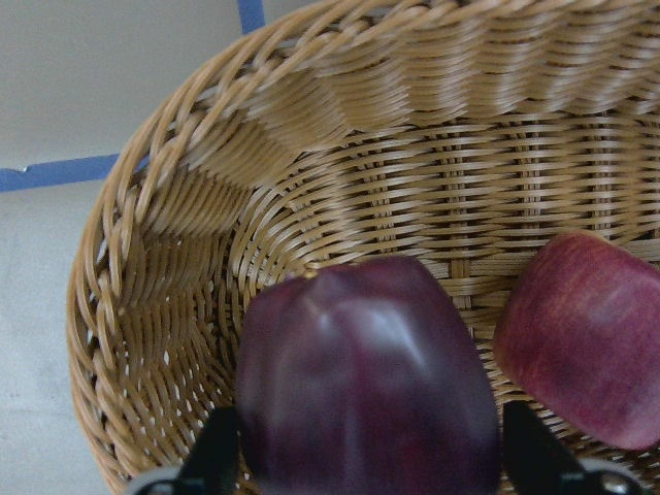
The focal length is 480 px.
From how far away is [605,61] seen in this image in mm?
181

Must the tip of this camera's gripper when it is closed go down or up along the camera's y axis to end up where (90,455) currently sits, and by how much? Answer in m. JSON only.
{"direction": "down", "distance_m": 0.047}

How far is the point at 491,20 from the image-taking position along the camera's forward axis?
0.152m

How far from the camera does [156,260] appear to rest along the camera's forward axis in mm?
168

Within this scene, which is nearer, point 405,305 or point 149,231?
point 405,305

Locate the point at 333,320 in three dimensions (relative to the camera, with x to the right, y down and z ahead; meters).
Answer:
(0.000, 0.020, 0.133)

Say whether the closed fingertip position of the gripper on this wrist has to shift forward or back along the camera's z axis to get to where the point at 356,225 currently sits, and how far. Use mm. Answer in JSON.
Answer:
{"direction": "forward", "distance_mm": 53}

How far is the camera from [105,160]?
8.09 inches

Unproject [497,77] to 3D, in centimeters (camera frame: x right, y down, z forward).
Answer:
(6.4, -6.5, 18.5)

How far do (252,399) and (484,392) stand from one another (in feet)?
0.226

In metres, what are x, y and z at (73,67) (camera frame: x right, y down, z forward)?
(-0.106, -0.074, 0.195)

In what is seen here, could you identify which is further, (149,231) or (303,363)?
(149,231)

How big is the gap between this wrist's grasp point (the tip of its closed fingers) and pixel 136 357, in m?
0.084

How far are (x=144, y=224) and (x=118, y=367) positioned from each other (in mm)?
50

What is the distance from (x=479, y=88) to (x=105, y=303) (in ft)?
0.514

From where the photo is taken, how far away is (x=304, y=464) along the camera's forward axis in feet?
0.445

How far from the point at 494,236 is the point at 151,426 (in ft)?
0.537

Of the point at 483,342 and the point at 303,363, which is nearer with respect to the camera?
the point at 303,363

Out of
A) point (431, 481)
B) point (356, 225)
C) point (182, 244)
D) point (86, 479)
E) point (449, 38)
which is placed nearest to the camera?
point (431, 481)

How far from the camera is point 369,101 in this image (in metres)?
0.182

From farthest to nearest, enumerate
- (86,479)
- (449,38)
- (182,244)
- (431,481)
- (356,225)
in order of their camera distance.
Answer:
(86,479) → (356,225) → (182,244) → (449,38) → (431,481)

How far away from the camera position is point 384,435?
0.431 ft

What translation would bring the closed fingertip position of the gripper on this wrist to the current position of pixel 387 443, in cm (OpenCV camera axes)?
(0.3, -0.4, -2.9)

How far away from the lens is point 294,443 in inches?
5.37

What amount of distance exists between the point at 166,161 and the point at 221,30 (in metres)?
0.081

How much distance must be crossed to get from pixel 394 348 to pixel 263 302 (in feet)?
0.151

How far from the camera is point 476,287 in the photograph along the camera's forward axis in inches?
8.85
